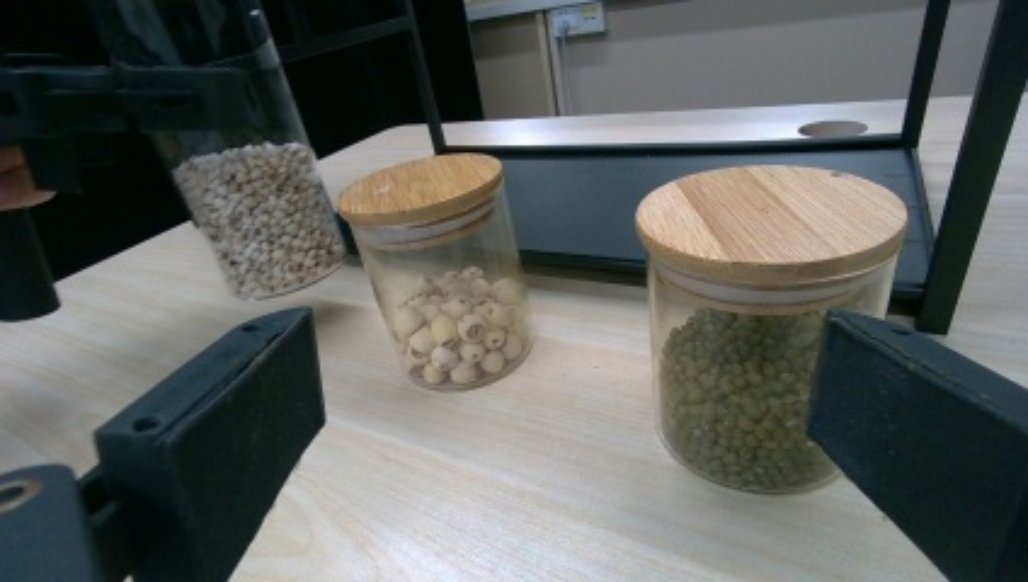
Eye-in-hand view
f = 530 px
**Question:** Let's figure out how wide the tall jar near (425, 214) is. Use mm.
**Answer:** approximately 62 mm

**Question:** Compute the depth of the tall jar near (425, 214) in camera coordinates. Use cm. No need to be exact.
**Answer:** approximately 19 cm

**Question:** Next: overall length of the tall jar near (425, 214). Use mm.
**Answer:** approximately 103 mm

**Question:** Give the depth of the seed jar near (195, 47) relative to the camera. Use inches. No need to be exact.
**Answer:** approximately 9 in

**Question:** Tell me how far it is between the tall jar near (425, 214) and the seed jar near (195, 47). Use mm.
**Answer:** approximately 138 mm

